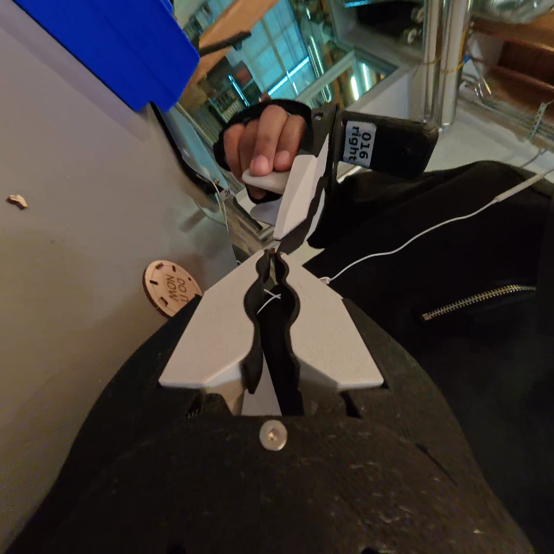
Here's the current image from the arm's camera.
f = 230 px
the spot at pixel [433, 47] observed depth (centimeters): 210.0
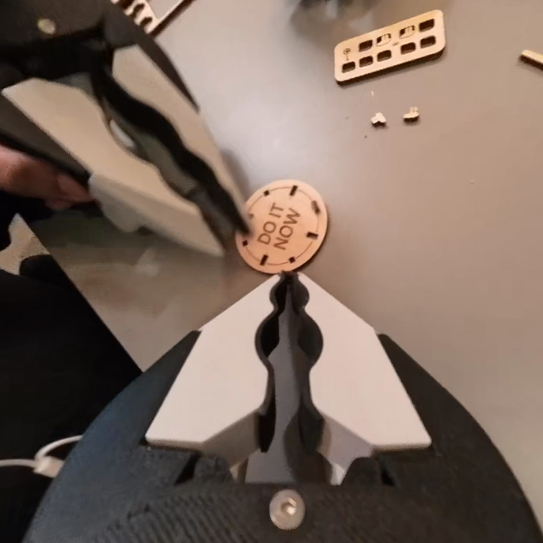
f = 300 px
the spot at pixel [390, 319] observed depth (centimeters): 13.4
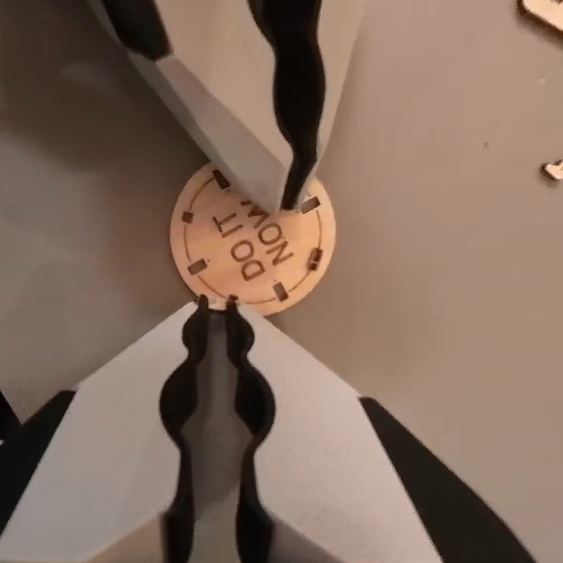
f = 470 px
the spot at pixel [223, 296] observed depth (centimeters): 15.7
